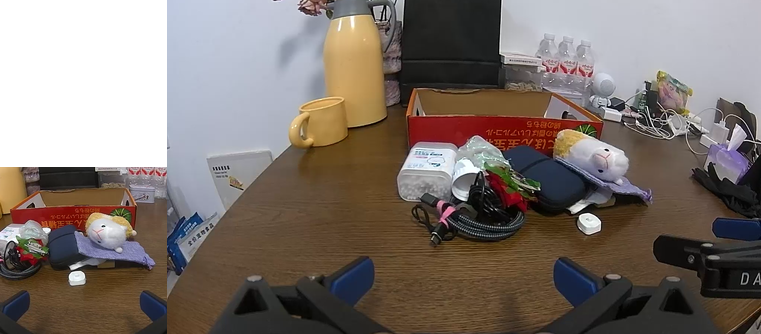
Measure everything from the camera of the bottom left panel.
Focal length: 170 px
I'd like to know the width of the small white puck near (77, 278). 1.1 inches.
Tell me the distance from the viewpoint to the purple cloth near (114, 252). 11.7 inches.
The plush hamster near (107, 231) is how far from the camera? 11.3 inches.
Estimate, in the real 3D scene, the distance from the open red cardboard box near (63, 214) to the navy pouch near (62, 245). 5.0 inches.
